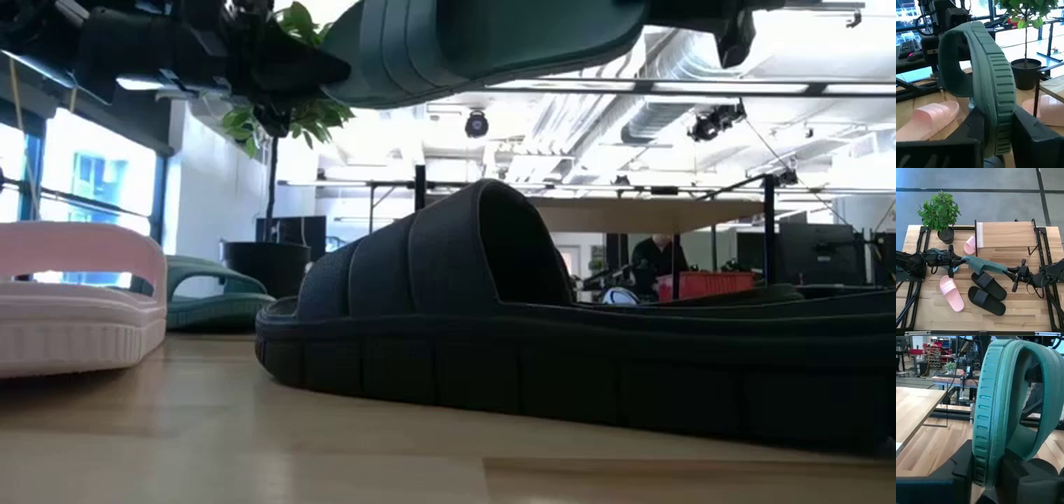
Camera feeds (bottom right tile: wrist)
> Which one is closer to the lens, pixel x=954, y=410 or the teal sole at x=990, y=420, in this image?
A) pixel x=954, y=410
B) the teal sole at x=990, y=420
B
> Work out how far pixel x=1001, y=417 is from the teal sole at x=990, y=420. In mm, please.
6 mm
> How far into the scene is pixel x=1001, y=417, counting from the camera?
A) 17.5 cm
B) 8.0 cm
B
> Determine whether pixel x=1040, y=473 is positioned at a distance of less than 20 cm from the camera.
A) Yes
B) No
A
